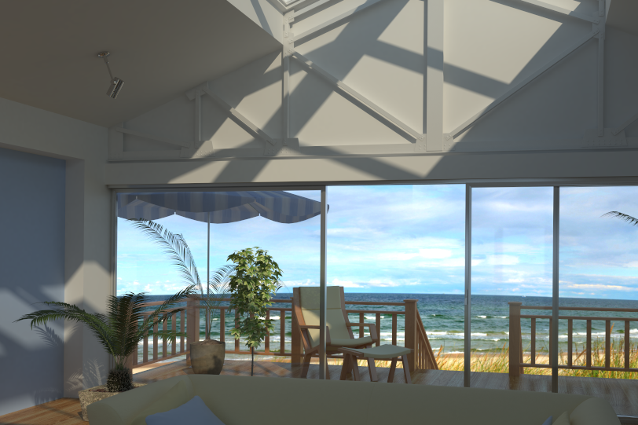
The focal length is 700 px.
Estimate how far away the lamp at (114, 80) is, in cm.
537.2
